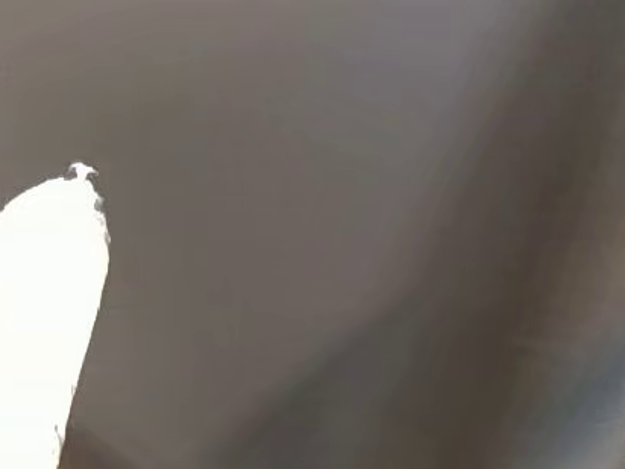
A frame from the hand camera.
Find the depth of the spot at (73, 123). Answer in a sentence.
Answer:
It's roughly 35.9 cm from the lens.
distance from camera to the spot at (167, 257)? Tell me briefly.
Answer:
Depth: 31.6 cm.
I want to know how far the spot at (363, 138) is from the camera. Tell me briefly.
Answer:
Maybe 37.6 cm.
